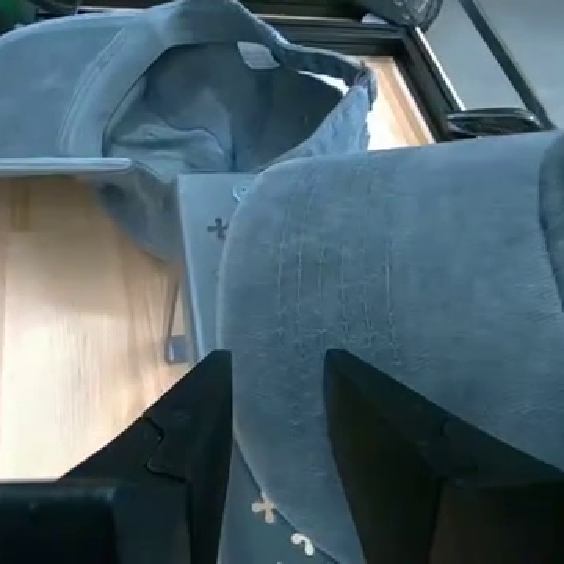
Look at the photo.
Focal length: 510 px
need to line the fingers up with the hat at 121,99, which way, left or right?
Left.
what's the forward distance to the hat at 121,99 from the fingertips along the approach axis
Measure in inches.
10.5 inches.
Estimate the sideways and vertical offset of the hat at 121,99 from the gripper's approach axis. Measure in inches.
3.5 inches to the left, 2.0 inches up.
